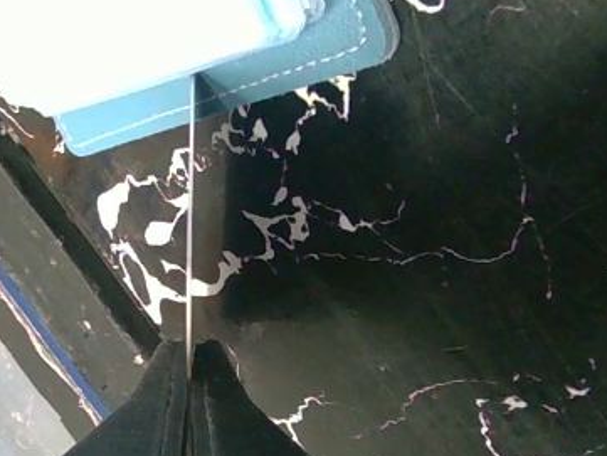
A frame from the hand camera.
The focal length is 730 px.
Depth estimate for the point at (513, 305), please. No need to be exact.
approximately 13 centimetres
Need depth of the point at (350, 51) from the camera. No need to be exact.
approximately 12 centimetres
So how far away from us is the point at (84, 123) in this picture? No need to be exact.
approximately 17 centimetres
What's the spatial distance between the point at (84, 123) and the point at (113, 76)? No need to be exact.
approximately 3 centimetres
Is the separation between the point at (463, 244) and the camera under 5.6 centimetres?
nope
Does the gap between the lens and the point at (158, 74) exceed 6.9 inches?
nope
